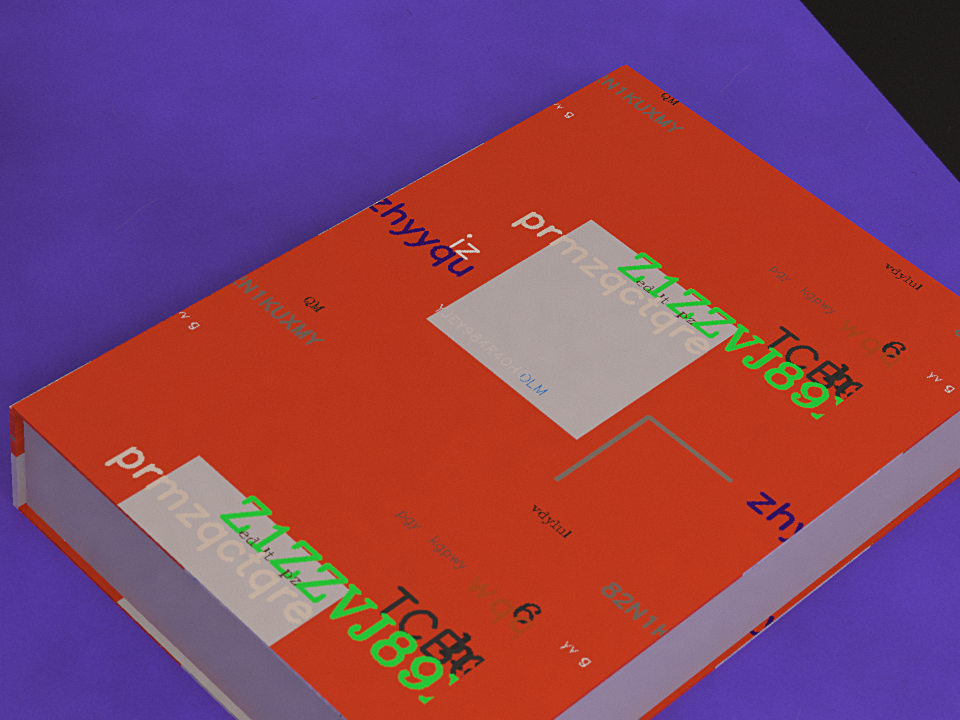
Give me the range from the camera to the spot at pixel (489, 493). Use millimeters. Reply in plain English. The distance between the lens and the spot at pixel (489, 493) is 519 millimeters.
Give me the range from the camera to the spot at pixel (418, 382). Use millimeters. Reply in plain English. The distance between the lens and the spot at pixel (418, 382) is 540 millimeters.
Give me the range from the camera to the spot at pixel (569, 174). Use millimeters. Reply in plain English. The distance between the lens and the spot at pixel (569, 174) is 597 millimeters.
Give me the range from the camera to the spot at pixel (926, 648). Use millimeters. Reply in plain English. The distance between the lens and the spot at pixel (926, 648) is 545 millimeters.
